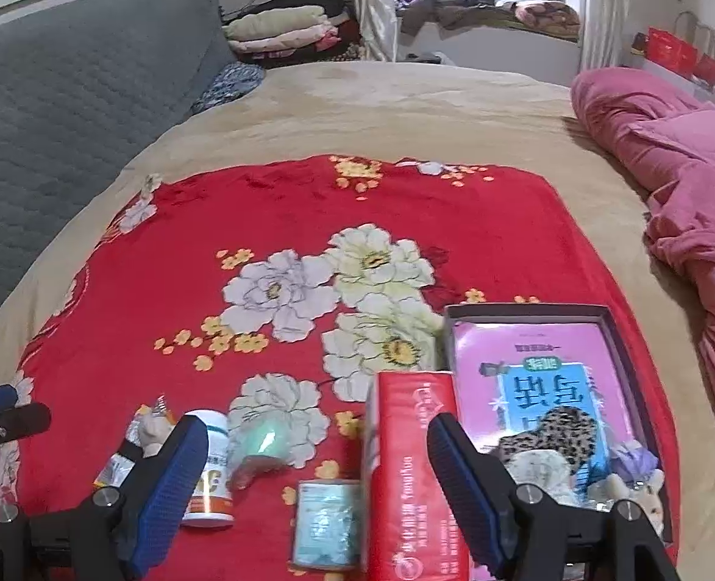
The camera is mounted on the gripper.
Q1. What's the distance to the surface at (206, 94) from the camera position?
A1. 1269 millimetres

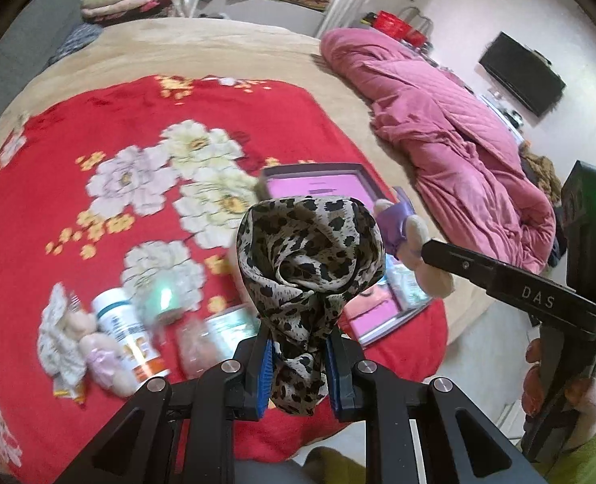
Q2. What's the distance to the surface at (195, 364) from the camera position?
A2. 210 millimetres

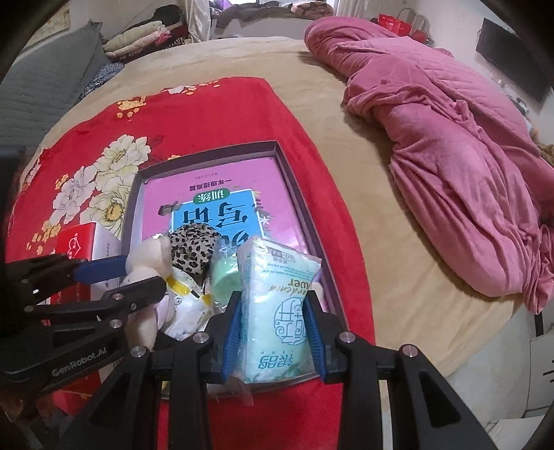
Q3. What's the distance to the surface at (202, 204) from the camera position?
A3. 271 millimetres

